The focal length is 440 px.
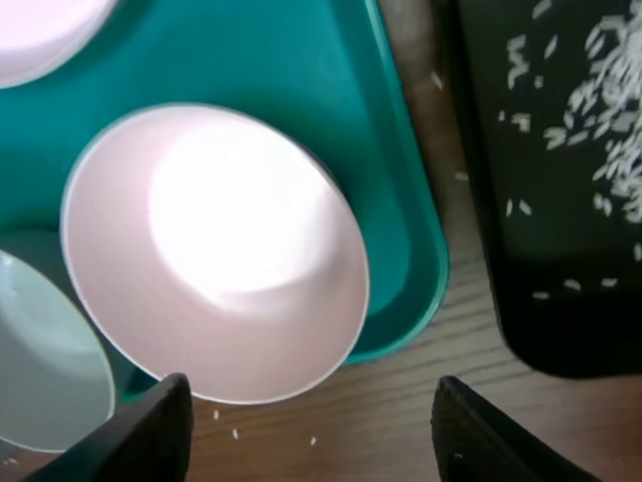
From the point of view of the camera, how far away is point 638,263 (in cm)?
17.4

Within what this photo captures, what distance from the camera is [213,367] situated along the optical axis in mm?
189

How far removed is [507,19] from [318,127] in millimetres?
78

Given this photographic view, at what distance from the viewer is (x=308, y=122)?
0.584 feet

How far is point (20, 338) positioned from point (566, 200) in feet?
0.963

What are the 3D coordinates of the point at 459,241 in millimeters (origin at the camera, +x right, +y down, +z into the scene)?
(59, 0, 187)

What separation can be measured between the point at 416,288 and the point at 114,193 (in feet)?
0.433

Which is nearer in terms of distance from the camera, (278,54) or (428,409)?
(278,54)

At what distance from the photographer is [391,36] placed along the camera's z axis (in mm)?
163

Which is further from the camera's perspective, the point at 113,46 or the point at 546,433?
the point at 546,433

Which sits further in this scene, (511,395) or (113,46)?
(511,395)

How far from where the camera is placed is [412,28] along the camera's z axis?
16.0cm

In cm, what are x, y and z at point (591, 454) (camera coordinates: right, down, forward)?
(13.3, 10.5, 21.5)

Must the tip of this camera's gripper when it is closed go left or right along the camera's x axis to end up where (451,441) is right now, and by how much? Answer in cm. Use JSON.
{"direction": "right", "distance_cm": 2.8}

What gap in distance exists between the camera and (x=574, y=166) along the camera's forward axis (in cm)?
16.6

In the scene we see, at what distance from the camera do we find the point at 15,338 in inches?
9.78

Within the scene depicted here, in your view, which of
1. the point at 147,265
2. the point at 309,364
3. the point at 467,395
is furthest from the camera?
the point at 147,265

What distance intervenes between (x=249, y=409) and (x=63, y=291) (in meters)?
0.125

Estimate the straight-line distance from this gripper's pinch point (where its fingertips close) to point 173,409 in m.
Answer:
0.029

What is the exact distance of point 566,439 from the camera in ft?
0.704

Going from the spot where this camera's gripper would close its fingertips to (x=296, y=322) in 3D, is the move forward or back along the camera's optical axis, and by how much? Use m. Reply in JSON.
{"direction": "forward", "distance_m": 0.101}

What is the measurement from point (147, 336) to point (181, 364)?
0.063ft

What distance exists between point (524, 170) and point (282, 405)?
6.79 inches

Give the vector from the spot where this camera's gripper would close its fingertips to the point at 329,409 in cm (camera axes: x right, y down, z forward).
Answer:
(0.7, 5.8, 14.3)

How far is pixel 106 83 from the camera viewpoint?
7.44 inches

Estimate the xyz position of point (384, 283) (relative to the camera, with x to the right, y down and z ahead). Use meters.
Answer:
(0.029, 0.019, 0.199)

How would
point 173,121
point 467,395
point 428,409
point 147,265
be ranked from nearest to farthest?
1. point 467,395
2. point 173,121
3. point 147,265
4. point 428,409
